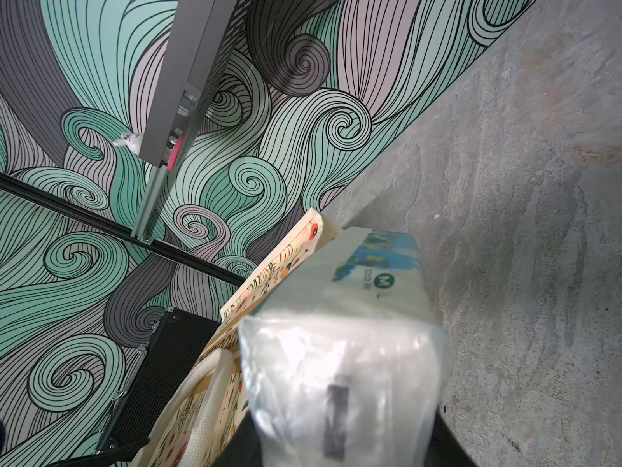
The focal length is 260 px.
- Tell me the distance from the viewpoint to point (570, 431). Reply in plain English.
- It's 161 millimeters away.
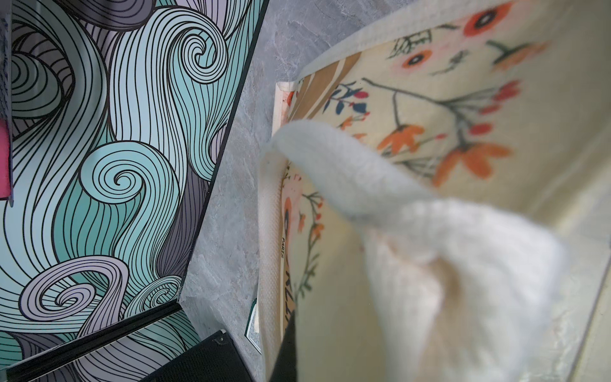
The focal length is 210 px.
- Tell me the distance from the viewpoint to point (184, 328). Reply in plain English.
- It's 678 millimeters away.
